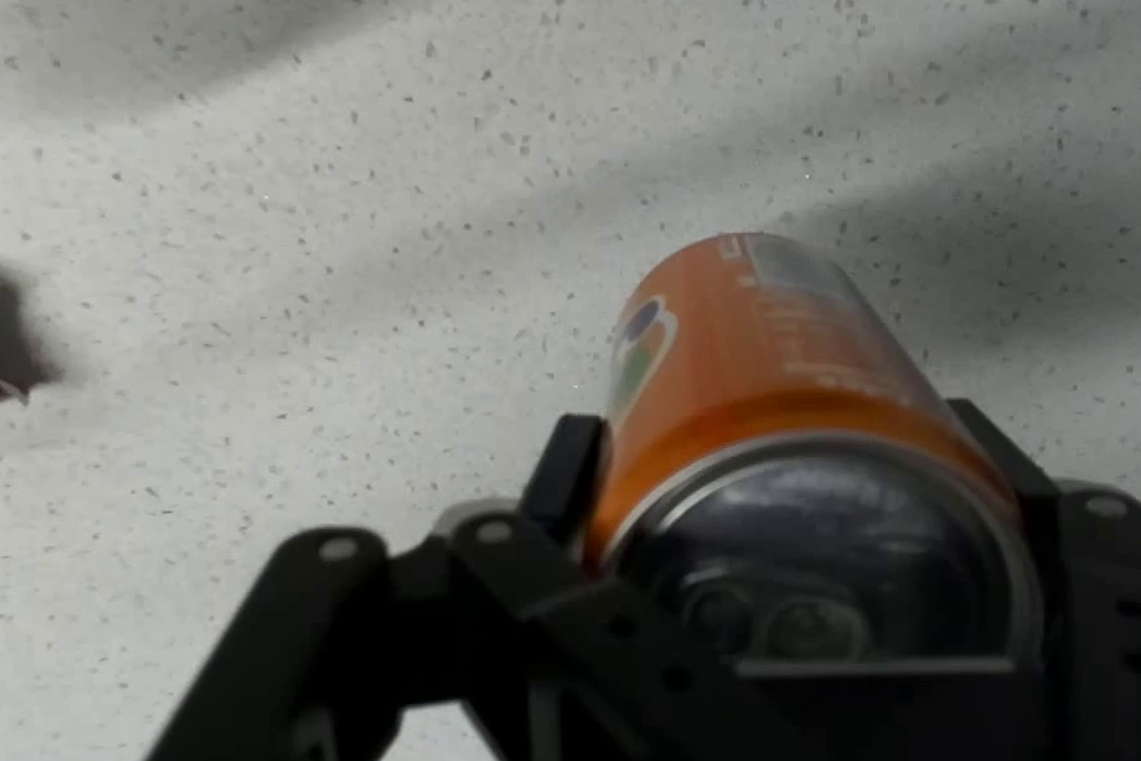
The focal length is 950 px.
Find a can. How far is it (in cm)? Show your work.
Location: (804, 514)
Edges: (604, 457), (976, 444)
Size in pixels = √((976 - 604)² + (457 - 444)²) = 372 px
Actual size ≈ 4.8 cm
Distance = focal length × actual size / size in pixels = 950 × 4.8 / 372 = 12.3 cm
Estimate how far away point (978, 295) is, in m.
0.292
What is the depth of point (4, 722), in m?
0.375
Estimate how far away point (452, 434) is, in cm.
31.4
